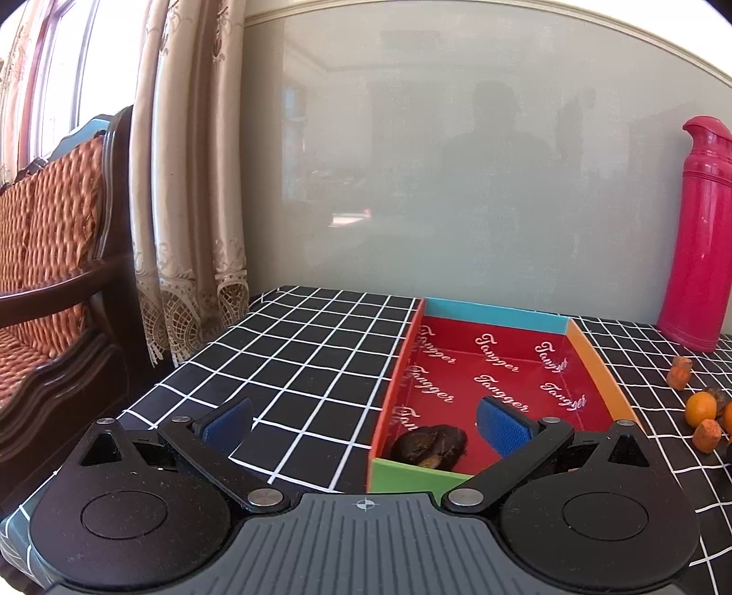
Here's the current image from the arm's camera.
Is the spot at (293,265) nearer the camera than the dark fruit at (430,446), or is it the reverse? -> The dark fruit at (430,446).
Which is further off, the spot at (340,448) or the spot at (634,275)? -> The spot at (634,275).
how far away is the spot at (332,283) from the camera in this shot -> About 60.7 centimeters.
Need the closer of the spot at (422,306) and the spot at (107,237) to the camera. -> The spot at (422,306).
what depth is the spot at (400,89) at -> About 46.0 centimeters.
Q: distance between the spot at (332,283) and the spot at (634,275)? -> About 54.5 centimeters.
